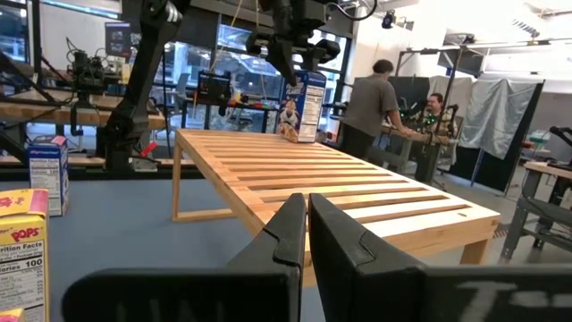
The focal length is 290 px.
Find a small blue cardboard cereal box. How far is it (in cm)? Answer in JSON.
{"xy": [302, 97], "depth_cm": 49.9}
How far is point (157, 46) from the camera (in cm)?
62.1
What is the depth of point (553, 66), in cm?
360.6
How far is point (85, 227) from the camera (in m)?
0.453
